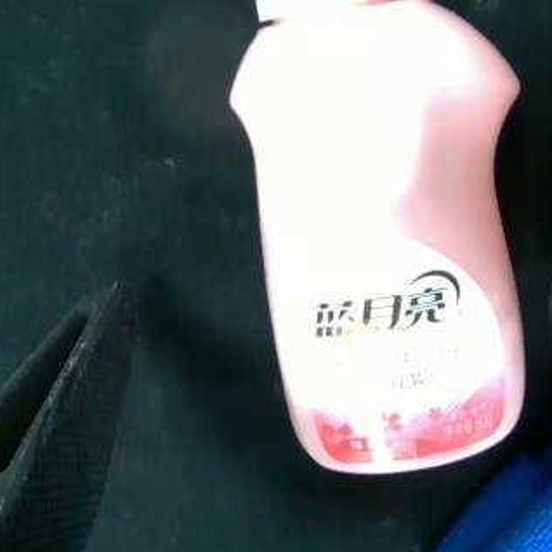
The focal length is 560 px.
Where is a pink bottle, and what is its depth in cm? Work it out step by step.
Location: (386, 243)
Opposite edges: (262, 238), (501, 234)
Apparent span = √((501 - 262)² + (238 - 234)²) = 239 px
Physical span ≈ 4.5 cm
Depth = focal length × physical span / apparent span = 560 × 4.5 / 239 = 10.5 cm
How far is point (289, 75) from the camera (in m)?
0.09
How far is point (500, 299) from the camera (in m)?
0.11
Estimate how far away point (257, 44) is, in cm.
9.5
